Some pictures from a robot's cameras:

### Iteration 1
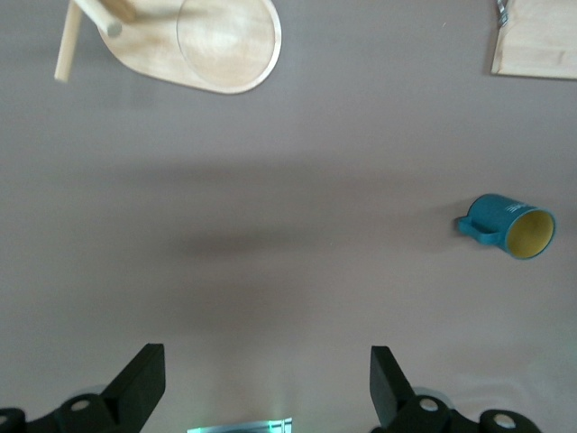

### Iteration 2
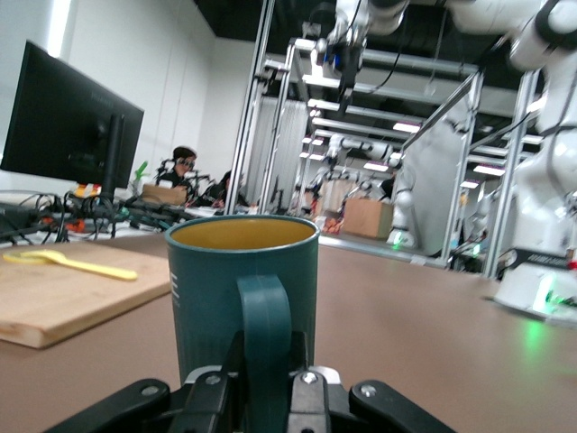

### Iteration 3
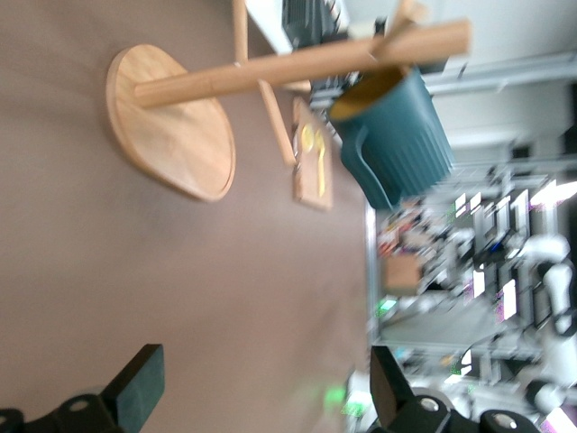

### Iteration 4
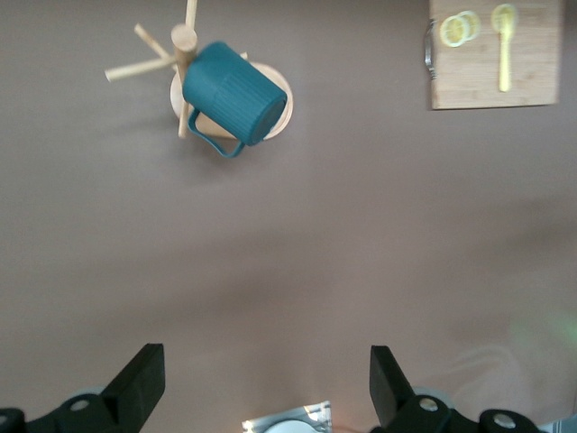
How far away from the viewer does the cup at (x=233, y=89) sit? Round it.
38 cm.

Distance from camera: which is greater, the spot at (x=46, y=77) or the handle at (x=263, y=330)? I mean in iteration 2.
The spot at (x=46, y=77) is further.

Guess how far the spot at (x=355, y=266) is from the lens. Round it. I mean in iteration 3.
Depth: 168 cm.

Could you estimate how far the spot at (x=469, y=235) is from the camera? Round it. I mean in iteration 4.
Depth: 82 cm.

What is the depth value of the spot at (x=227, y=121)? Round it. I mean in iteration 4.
Approximately 40 cm.

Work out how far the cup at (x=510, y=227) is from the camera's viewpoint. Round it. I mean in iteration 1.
Maybe 49 cm.

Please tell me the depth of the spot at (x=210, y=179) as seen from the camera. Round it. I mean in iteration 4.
It's 65 cm away.

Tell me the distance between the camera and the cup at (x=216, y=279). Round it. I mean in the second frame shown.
The cup at (x=216, y=279) sits about 14 cm away.

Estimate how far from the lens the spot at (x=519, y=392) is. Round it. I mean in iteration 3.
The spot at (x=519, y=392) sits about 121 cm away.

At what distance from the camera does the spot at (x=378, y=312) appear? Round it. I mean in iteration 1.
Approximately 62 cm.

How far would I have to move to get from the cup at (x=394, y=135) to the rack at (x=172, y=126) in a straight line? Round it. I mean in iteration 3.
About 23 cm.

